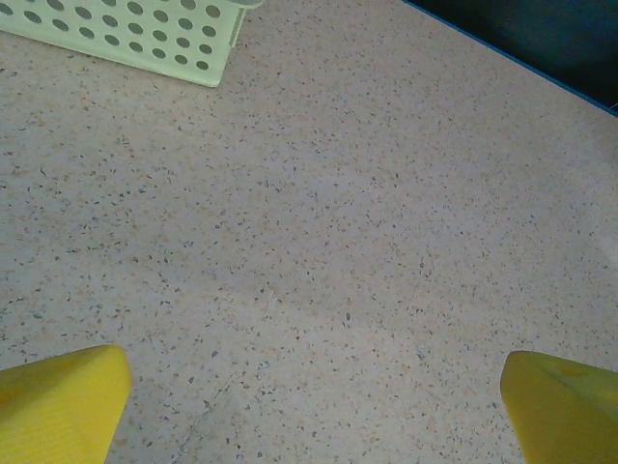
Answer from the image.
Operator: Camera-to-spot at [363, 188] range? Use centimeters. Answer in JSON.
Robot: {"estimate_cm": 31.6}
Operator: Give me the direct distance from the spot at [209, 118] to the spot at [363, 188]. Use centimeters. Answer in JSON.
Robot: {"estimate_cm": 13.5}
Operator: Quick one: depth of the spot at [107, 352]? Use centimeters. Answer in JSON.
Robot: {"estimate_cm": 8.6}
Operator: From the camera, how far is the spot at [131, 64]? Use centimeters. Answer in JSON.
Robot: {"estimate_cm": 26.7}
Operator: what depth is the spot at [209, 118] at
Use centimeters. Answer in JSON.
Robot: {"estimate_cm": 28.3}
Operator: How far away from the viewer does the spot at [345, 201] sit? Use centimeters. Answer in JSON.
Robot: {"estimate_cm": 30.3}
